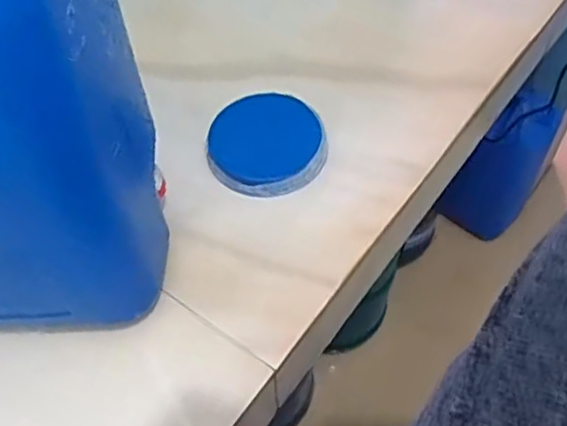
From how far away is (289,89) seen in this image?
702 mm

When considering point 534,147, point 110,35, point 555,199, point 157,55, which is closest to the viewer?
point 110,35

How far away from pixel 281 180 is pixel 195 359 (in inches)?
7.67

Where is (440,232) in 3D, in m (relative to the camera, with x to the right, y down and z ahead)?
(0.381, 0.048, 1.582)

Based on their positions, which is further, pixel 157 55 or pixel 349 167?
pixel 157 55

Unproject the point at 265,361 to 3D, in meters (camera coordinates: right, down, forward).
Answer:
(-0.016, 0.126, 0.547)

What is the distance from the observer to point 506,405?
0.19 meters

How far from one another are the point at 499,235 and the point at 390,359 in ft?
1.47

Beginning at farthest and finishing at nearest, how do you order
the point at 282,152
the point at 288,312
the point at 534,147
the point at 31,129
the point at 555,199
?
the point at 555,199 > the point at 534,147 > the point at 282,152 > the point at 288,312 > the point at 31,129

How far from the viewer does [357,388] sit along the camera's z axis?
142.3cm

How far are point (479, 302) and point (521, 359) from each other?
56.90 inches

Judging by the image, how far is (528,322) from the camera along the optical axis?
19.3 cm

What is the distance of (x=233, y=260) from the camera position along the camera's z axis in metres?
0.60

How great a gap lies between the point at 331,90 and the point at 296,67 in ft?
0.23

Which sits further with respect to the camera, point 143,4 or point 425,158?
point 143,4

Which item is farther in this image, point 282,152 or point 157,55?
point 157,55

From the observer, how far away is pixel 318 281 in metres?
0.58

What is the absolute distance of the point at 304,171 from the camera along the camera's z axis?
644 mm

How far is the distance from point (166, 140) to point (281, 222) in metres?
0.14

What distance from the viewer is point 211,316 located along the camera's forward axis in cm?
57.2

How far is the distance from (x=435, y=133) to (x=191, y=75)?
0.939ft

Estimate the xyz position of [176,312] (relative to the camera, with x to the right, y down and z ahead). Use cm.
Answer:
(-9.7, 9.0, 58.1)

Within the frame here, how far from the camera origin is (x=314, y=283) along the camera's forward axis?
57.9 cm
